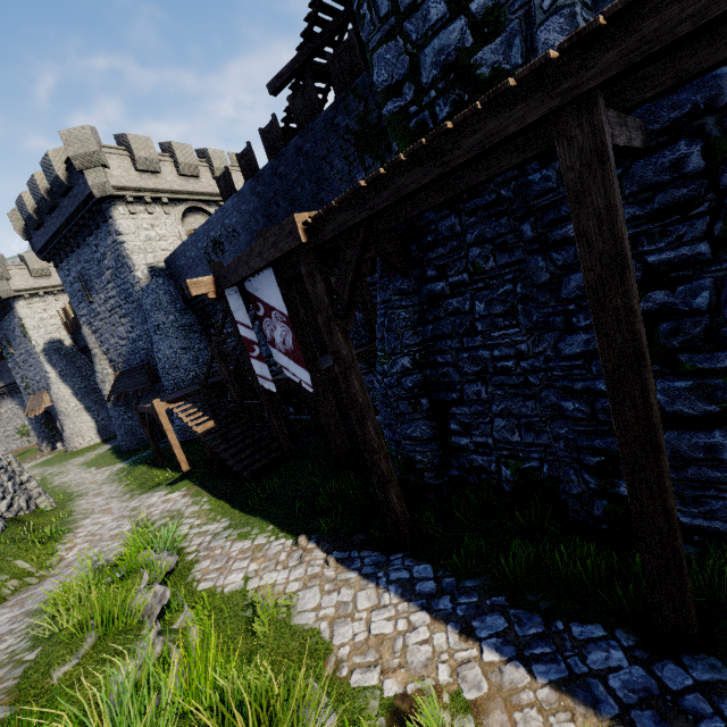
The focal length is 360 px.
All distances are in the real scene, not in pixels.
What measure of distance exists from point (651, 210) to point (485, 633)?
18.8ft

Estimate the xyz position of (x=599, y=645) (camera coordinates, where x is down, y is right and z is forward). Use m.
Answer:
(3.19, 2.66, 4.11)

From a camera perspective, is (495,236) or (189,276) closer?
(495,236)

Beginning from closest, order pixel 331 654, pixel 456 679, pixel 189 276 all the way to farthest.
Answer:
pixel 456 679 < pixel 331 654 < pixel 189 276

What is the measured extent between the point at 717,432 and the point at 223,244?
1708cm

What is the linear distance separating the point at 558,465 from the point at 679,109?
497 cm

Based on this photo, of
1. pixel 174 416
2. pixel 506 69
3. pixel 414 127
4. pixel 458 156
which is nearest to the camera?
pixel 458 156

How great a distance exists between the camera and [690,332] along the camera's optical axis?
446cm

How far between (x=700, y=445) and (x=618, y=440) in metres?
2.03

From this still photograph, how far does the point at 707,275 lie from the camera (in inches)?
169

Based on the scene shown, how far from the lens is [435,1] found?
5875mm

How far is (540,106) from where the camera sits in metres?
3.00

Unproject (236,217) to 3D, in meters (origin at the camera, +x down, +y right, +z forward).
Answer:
(-6.02, -5.22, 14.98)

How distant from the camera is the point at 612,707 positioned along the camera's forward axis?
3.56m

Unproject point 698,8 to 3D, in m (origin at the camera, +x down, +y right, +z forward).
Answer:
(-2.21, 2.08, 2.26)

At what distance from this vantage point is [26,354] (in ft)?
108

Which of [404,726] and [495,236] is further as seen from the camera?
[495,236]

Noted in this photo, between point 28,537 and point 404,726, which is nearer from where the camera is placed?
point 404,726

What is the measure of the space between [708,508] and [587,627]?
2.16m

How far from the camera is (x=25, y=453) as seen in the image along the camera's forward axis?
39344 millimetres

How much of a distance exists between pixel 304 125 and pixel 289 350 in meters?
9.01

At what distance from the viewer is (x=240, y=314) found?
27.1 ft

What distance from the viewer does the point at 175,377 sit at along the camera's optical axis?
65.7ft
